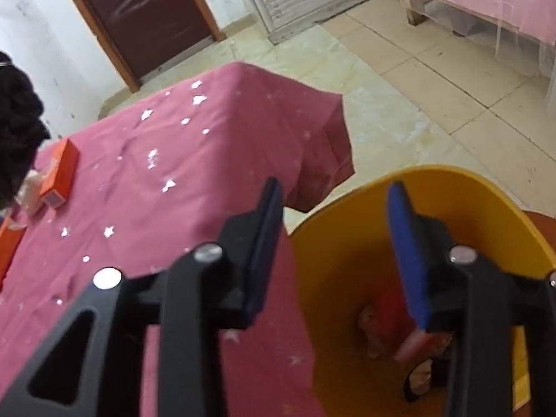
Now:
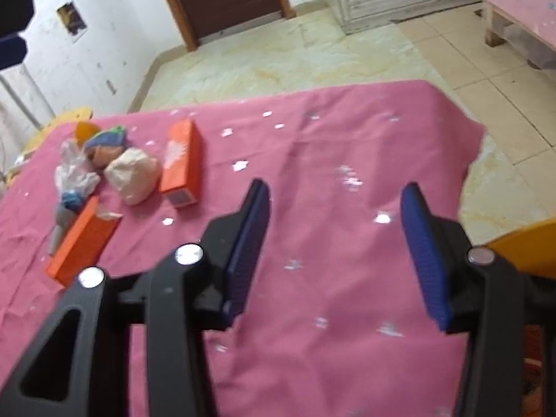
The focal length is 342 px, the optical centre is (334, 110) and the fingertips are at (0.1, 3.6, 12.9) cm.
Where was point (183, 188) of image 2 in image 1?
[52, 190]
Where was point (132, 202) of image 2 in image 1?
[31, 213]
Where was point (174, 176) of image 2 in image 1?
[48, 183]
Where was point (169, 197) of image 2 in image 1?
[47, 200]
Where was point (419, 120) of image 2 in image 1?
[219, 95]
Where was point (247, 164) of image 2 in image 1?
[101, 163]
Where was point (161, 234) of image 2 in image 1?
[45, 230]
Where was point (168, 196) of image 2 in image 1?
[46, 199]
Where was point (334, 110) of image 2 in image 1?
[161, 105]
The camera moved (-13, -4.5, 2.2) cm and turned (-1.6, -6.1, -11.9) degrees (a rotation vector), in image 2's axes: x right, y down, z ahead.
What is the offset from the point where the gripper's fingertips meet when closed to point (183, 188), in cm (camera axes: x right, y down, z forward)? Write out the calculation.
Match in image 1: (52, 190)
Lens distortion: too large to triangulate
Estimated depth ≈ 23.5 cm
Right of the camera ≈ -11.5 cm
Down from the camera ≈ 5.9 cm
Offset = (right, down, depth) - fingertips = (-11.5, 5.9, 23.5) - (0.1, 3.6, 12.9) = (-11.6, 2.3, 10.6) cm
Is that point where the fingertips would close? no
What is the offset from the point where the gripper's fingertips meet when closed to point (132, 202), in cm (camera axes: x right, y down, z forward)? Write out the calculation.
Match in image 1: (31, 213)
Lens distortion: large, but it has little effect on this depth
With the camera's turn undone = (31, 213) rotated by (1.6, 6.1, 11.9) degrees = (80, 139)
Disparity in y = 139 - 202 = -63 px
Pixels from centre = 139 - 110 = 29 px
Depth = (focal length · move down - pixels from centre · move ahead) / disparity = (342 · (-4.5) - 29 · 2.2) / (-63) = (-1539 - 63.8) / (-63) = -1602.8 / (-63) = 25.4 cm
Right of the camera ≈ -17.8 cm
Down from the camera ≈ 8.1 cm
Offset = (right, down, depth) - fingertips = (-17.8, 8.1, 25.4) - (0.1, 3.6, 12.9) = (-17.9, 4.5, 12.5) cm
Is that point where the fingertips would close? no
